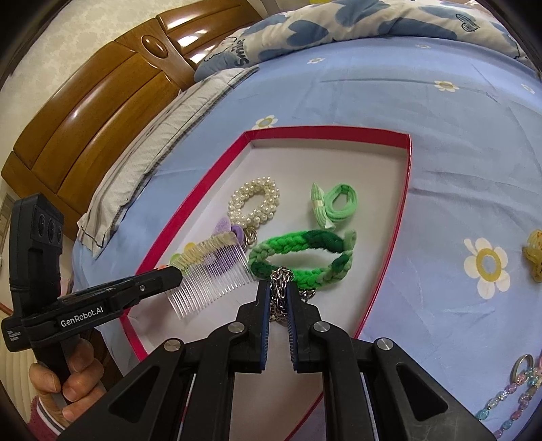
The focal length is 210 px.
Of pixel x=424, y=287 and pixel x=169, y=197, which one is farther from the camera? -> Pixel x=169, y=197
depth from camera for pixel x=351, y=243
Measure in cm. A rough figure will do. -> 13 cm
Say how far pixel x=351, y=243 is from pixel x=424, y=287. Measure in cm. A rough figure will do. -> 6 cm
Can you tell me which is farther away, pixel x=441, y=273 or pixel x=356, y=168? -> Pixel x=356, y=168
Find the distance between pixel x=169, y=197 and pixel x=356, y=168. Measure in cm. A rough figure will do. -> 29 cm
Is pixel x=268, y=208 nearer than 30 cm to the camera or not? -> Yes
